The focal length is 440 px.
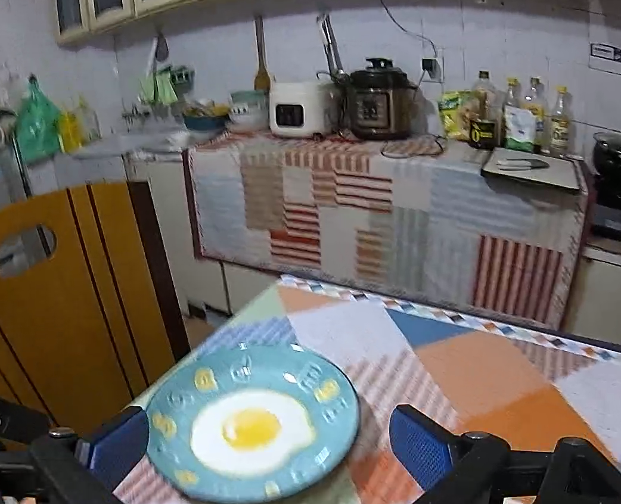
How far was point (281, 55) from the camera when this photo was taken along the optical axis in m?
1.729

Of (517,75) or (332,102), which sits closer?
(517,75)

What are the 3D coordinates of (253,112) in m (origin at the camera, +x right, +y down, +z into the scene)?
(-0.218, -0.567, 1.726)

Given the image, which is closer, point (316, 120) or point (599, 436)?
point (599, 436)

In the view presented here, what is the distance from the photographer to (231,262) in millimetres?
1707

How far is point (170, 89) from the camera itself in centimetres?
190.3

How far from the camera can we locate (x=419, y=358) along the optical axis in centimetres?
47.9

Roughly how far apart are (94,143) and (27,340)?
2015 mm

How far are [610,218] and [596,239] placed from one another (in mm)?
77

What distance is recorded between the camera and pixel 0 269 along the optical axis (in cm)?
47.4

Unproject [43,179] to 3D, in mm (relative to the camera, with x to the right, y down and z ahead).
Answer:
(-1409, -434, 2062)

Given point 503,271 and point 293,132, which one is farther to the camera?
point 293,132

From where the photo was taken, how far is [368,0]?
147.3 centimetres

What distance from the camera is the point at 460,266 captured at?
1.266 meters

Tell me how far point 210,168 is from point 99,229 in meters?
1.039

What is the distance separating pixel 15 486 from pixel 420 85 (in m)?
1.665

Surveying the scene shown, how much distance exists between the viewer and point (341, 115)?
1.617 m

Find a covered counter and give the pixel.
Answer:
(387,209)
